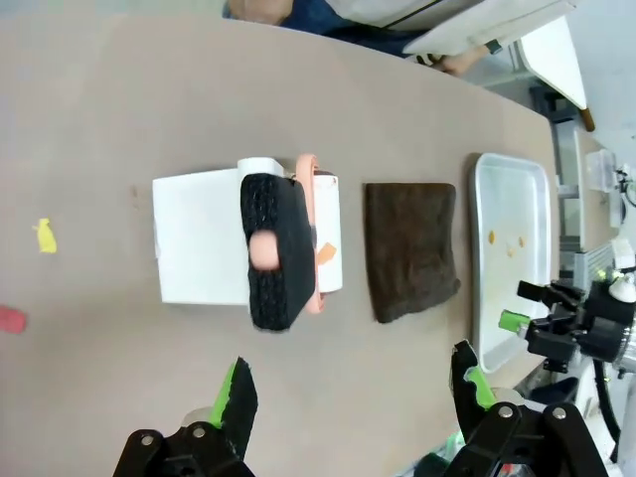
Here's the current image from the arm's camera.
> For this image, determine the depth of the surface at (204, 98). Measure in inches. Return JSON.
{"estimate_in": 11.8}
> For this image, determine the depth of the surface at (327, 443). Measure in inches. Return JSON.
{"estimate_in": 15.5}
> For this image, determine the depth of the surface at (578, 21). Measure in inches. Return JSON.
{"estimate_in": 78.2}
> For this image, determine the depth of the surface at (349, 438). Measure in inches. Return JSON.
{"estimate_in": 16.3}
